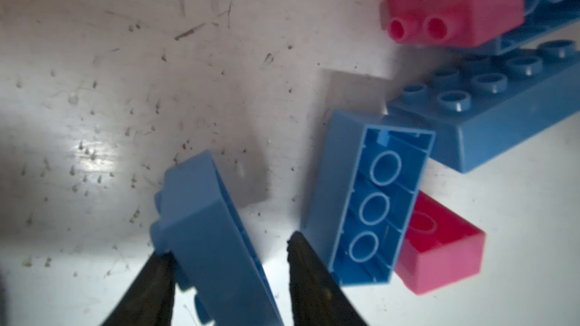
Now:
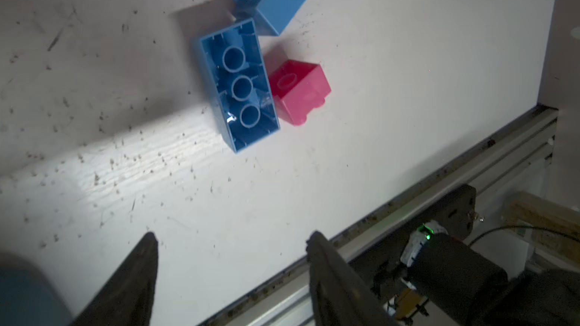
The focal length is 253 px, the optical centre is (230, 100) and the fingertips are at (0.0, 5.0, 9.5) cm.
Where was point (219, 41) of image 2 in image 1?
[383, 139]
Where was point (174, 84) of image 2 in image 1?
[283, 150]
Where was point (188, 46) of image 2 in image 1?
[322, 115]
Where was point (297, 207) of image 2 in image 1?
out of view
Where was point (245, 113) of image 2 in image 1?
[360, 240]
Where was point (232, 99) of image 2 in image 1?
[354, 216]
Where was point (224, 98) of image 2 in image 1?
[347, 210]
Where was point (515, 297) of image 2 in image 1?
out of view
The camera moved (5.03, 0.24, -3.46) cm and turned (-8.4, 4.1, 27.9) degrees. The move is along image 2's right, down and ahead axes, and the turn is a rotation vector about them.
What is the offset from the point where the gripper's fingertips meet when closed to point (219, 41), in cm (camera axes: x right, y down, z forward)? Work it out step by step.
In image 1: (383, 139)
Lens distortion: small
With the camera's turn undone = (383, 139) rotated by (8.4, -4.1, -27.9) degrees = (353, 33)
Disparity in x = 353 - 219 = 134 px
Pixels from centre = 353 - 230 = 123 px
Depth = (focal length * move right - pixels from centre * move ahead) / disparity = (253 * 5.03 - 123 * (-3.46)) / 134 = (1272.59 - (-425.58)) / 134 = 1698.17 / 134 = 12.7 cm
Right of the camera ~ -0.6 cm
Down from the camera ~ -2.8 cm
Offset = (right, down, depth) - fingertips = (-0.6, -2.8, 12.7) - (0.0, 5.0, 9.5) = (-0.6, -7.8, 3.2) cm
If I closed now, would that point be between the fingertips? no
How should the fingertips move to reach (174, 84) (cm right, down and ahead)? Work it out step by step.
In image 1: (283, 150)
Lens distortion: small
With the camera's turn undone = (283, 150) rotated by (8.4, -4.1, -27.9) degrees = (273, 88)
Disparity in x = 273 - 174 = 99 px
Pixels from centre = 273 - 230 = 43 px
Depth = (focal length * move right - pixels from centre * move ahead) / disparity = (253 * 5.03 - 43 * (-3.46)) / 99 = (1272.59 - (-148.78)) / 99 = 1421.37 / 99 = 14.4 cm
Right of the camera = (x - centre x) * depth / focal length = (174 - 230) * 14.4 / 253 = -3.2 cm
Down from the camera = (y - centre y) * depth / focal length = (84 - 100) * 14.4 / 253 = -0.9 cm
Offset = (right, down, depth) - fingertips = (-3.2, -0.9, 14.4) - (0.0, 5.0, 9.5) = (-3.2, -5.9, 4.9) cm
If I closed now, would that point be between the fingertips? no
